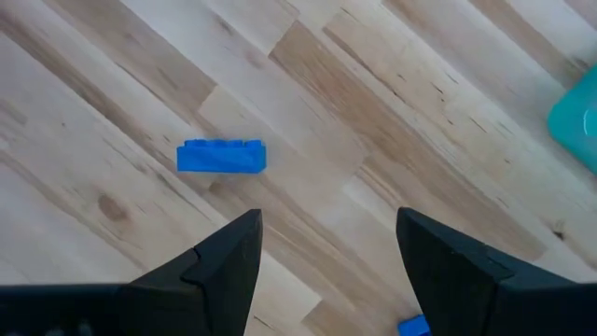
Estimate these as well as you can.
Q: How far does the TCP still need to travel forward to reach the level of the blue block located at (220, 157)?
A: It's 0.129 meters.
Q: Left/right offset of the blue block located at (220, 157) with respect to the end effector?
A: Something like 0.076 meters to the left.
